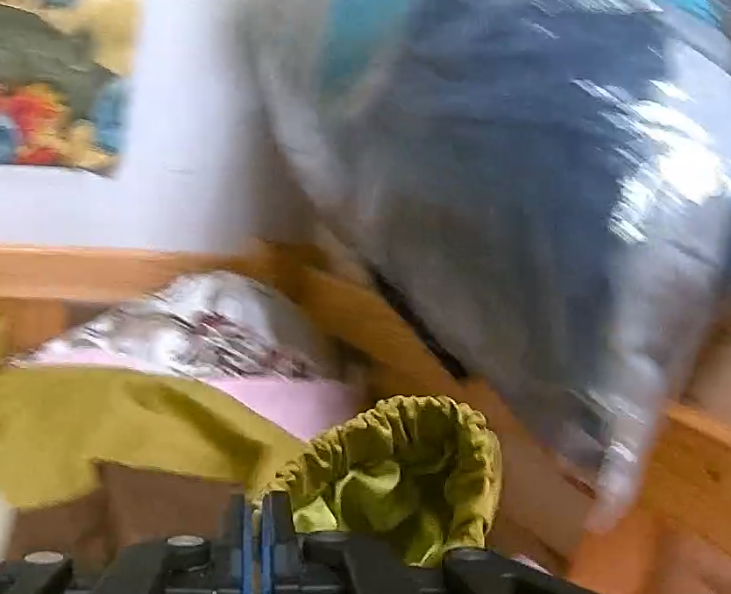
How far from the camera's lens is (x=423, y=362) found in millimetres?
506

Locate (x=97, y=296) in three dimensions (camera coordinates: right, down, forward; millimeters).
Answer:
(-285, -3, 657)

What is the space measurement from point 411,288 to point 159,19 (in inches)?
21.02

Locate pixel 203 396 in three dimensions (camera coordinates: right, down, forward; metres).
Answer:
(-0.109, 0.067, 0.426)

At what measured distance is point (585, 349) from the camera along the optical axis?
25.5cm

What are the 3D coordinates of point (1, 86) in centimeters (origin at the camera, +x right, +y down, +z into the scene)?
(-40.4, -25.3, 63.4)

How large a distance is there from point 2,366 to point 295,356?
11.31 inches

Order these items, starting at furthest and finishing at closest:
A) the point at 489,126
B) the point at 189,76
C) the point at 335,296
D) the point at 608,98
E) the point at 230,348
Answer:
the point at 189,76 → the point at 335,296 → the point at 230,348 → the point at 489,126 → the point at 608,98

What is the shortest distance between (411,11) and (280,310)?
0.316 metres

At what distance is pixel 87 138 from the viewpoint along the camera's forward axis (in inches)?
27.24

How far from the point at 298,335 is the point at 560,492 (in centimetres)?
27.6

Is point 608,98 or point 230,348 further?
point 230,348

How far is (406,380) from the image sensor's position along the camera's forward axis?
0.527m

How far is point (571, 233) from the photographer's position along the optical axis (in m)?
0.261

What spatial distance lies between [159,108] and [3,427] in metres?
0.435

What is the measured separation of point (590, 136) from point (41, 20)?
648 millimetres

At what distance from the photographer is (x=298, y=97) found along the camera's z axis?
50.2cm

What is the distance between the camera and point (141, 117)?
0.717m

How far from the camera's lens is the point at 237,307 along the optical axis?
57.8cm

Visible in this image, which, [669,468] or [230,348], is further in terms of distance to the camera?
[230,348]

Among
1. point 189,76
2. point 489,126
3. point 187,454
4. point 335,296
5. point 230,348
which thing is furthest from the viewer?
point 189,76

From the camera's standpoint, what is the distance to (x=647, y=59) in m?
0.279

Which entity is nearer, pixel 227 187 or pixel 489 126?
pixel 489 126
